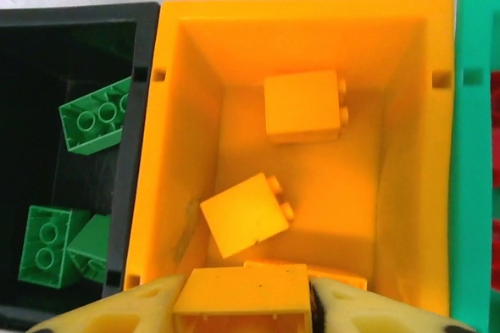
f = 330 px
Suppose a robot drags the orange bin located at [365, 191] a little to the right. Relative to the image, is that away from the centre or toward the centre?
Away from the centre

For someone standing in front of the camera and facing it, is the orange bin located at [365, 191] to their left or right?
Left

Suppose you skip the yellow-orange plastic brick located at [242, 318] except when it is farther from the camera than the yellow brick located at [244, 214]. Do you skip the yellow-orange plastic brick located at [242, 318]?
Yes

